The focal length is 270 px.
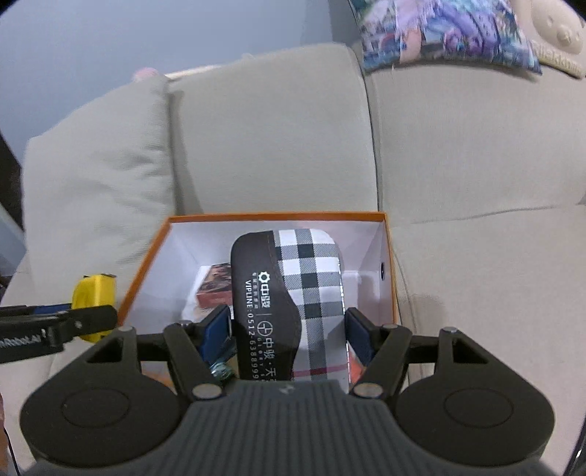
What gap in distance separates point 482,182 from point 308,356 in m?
0.404

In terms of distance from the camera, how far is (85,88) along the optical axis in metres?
0.476

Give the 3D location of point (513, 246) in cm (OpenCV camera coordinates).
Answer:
(39.3, -0.3, 36.2)

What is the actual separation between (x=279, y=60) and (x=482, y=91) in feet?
1.004

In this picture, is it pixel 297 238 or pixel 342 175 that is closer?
pixel 297 238

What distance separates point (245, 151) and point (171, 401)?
0.364 metres

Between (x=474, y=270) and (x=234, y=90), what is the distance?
44.9cm

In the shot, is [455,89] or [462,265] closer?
[455,89]

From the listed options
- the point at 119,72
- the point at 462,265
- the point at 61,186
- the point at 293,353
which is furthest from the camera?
the point at 119,72

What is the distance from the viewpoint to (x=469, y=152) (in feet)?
1.073

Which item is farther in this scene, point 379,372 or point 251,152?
point 251,152

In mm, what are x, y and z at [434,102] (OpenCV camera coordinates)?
(205, -207, 307)

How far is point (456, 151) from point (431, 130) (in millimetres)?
50

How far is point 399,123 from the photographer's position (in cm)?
33.2

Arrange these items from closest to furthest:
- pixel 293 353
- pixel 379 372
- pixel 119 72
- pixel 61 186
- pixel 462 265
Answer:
pixel 379 372, pixel 293 353, pixel 61 186, pixel 462 265, pixel 119 72

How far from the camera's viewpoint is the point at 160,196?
317mm

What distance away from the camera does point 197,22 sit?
389 mm

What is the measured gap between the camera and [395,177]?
365 mm

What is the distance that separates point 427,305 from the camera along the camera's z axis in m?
0.339

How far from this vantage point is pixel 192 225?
0.344m

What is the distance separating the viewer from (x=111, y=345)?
72 millimetres

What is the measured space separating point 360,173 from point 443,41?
0.772 ft

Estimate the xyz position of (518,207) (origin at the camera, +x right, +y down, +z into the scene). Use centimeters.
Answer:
(39.8, -7.1, 34.9)
